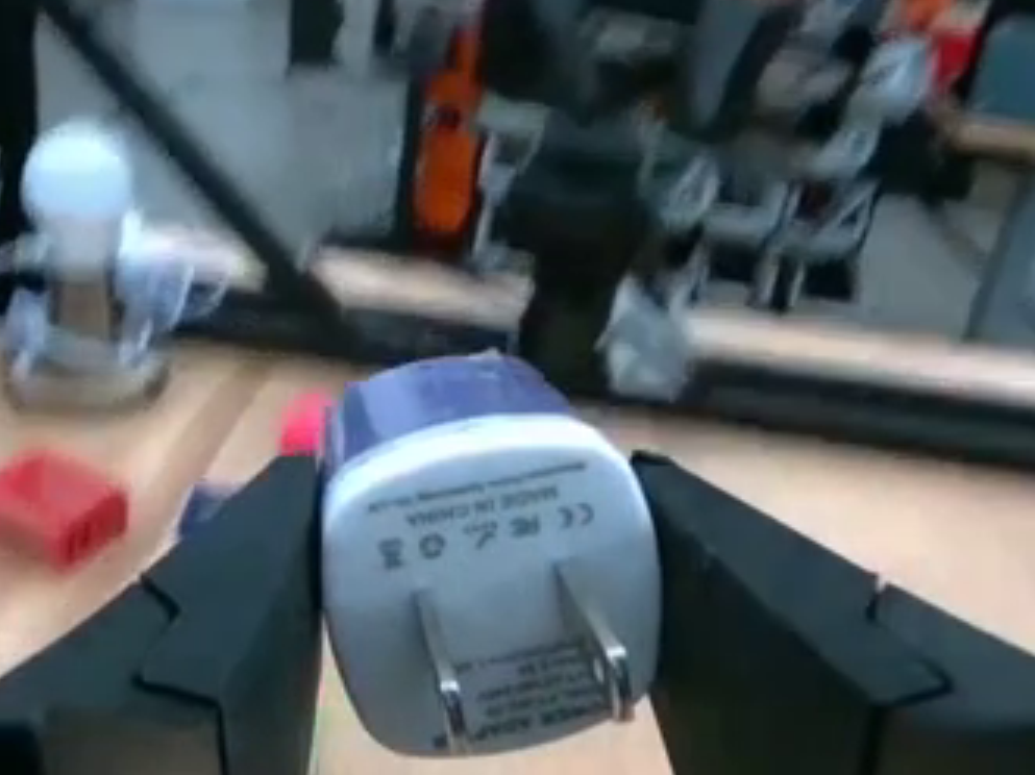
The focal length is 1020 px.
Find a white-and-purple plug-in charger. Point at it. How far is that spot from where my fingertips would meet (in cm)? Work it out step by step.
Where the fingertips would meet: at (472, 499), depth ≈ 10.9 cm
White-and-purple plug-in charger: at (470, 523), depth ≈ 8.7 cm
Ahead = object depth - fingertip depth = 8.7 - 10.9 = -2.2 cm
Right of the fingertips ≈ -0.2 cm
Down from the fingertips ≈ -0.2 cm
Total distance = √(ahead² + right² + down²) = √((-2.2)² + (-0.2)² + (-0.2)²) = 2.2 cm
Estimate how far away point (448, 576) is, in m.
0.09
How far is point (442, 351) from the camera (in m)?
0.63
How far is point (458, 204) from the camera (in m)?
2.67
